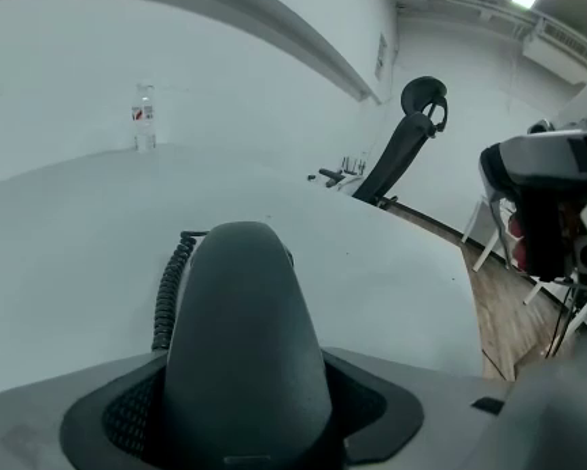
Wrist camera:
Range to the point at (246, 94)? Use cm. ~95.4 centimetres.
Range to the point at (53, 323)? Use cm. ~7.3 centimetres.
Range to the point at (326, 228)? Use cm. ~29.3 centimetres.
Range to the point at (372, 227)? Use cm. ~33.8 centimetres.
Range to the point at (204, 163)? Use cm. ~47.5 centimetres.
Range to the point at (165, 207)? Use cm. ~24.6 centimetres.
